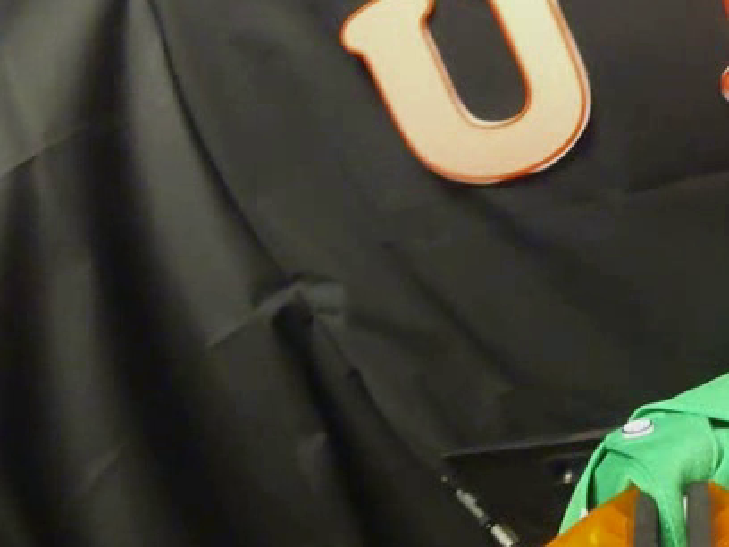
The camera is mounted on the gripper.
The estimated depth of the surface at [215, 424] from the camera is 31.1 inches.
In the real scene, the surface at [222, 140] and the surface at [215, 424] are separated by 17.8 inches, point to point.
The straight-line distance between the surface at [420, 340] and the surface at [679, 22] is 25.5 inches.
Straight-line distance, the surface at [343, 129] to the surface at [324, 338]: 13.6 inches.
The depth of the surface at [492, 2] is 22.1 inches.
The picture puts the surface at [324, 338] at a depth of 34.8 inches.
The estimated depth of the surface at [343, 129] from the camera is 31.5 inches.
